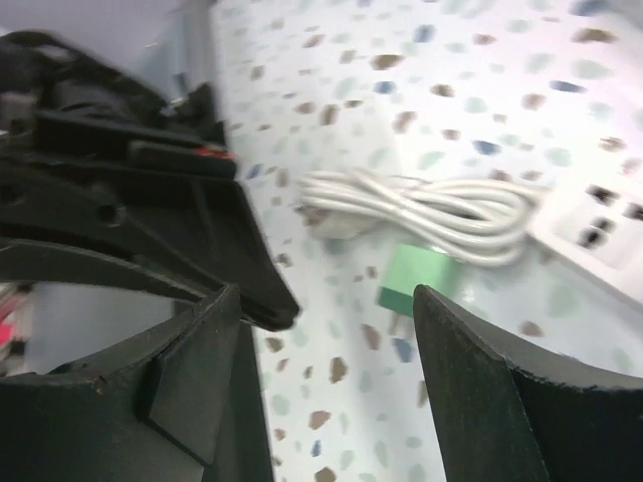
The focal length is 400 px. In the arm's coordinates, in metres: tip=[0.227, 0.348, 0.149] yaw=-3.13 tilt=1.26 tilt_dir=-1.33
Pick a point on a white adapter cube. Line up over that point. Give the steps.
White adapter cube: pixel (588, 220)
Spot straight below the gripper: (452, 326)
Offset right in the picture ≈ 0.086 m
Offset up in the picture ≈ 0.044 m
Picture right, in the arm's axes = (cos(yaw), sin(yaw)) = (cos(-3.13), sin(-3.13)) = (-1.000, -0.012)
Picture up, in the arm's axes = (-sin(yaw), cos(yaw)) = (0.012, -1.000)
Move = offset right * picture right + offset up * picture up = 0.086 * (-1.000, -0.012) + 0.044 * (0.012, -1.000) = (-0.085, -0.045) m
Goal = tip + move = (0.227, 0.348) + (-0.085, -0.045) = (0.142, 0.303) m
Length of the move = sqrt((-0.085)^2 + (-0.045)^2) = 0.096 m
Lined up before moving (within 0.02 m)? 0.096 >= 0.02, so no
